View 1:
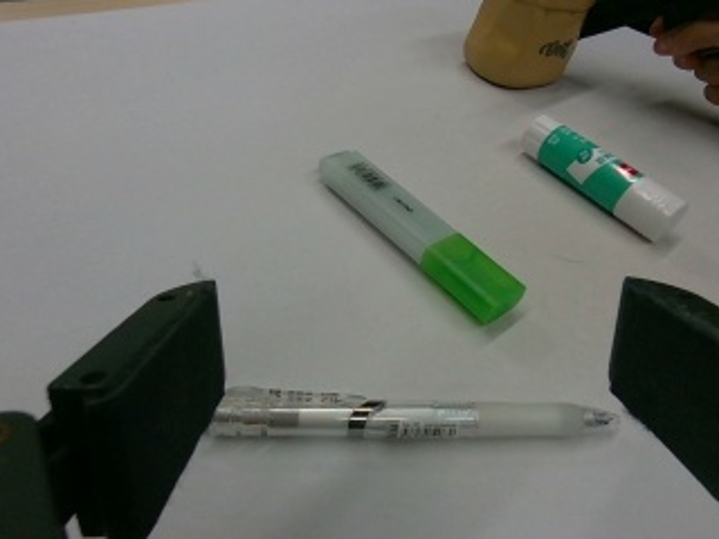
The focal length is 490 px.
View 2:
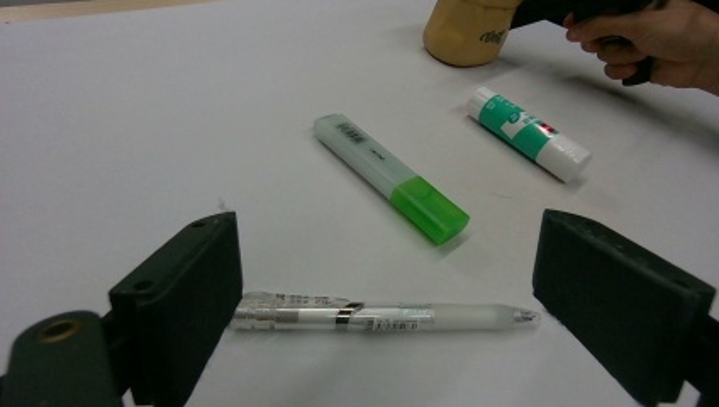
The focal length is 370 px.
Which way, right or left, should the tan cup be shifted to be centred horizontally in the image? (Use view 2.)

left

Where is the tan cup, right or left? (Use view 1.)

right

